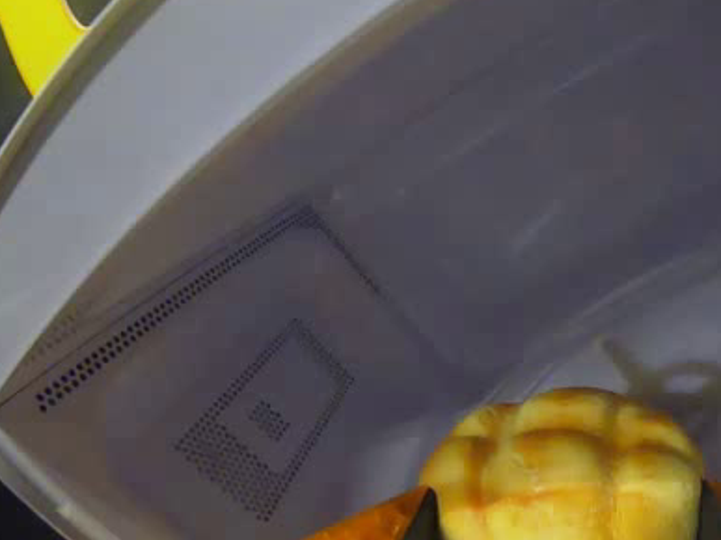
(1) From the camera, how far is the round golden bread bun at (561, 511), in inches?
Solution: It's 4.3 in away.
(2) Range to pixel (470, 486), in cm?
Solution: 12.9 cm from the camera.
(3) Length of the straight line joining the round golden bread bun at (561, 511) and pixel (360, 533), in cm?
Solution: Looks like 4.3 cm.
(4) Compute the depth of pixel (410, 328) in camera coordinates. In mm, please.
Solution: It's roughly 360 mm from the lens.
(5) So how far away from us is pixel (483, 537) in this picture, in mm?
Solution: The depth is 117 mm.
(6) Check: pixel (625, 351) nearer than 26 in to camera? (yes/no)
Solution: Yes
